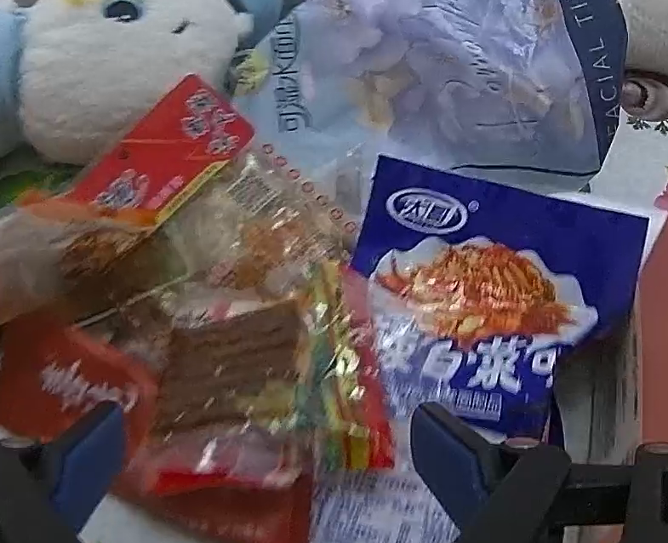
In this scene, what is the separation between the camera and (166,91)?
29.5 cm

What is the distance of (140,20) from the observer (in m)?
0.288

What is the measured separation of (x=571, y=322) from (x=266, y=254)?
0.413 feet

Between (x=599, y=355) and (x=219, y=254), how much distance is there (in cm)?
17.0

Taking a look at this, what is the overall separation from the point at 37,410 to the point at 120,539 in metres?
0.062

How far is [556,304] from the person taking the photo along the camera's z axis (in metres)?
0.236

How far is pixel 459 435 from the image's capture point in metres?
0.106

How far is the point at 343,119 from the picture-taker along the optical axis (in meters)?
0.321

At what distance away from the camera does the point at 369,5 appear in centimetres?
30.0

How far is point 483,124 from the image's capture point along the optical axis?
0.296 meters

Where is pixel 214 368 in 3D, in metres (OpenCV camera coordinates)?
(-0.043, 0.035, 0.224)

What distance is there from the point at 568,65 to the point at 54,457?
10.34 inches

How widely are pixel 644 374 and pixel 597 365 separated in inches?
2.39

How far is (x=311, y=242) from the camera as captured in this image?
0.262 m

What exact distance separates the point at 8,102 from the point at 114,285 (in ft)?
0.411

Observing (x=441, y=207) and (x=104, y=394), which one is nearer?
(x=104, y=394)

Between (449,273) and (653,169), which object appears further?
(653,169)

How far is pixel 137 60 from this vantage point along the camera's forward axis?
0.935 ft

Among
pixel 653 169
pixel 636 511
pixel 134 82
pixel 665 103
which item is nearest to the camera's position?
pixel 636 511

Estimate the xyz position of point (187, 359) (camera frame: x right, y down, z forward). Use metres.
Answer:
(-0.054, 0.033, 0.230)

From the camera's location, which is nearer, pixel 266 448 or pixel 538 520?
pixel 538 520

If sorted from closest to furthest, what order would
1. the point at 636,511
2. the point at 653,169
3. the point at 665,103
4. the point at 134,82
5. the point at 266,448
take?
the point at 636,511
the point at 266,448
the point at 134,82
the point at 653,169
the point at 665,103

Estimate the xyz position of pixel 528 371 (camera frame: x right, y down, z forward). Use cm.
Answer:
(6.9, 3.5, 21.3)
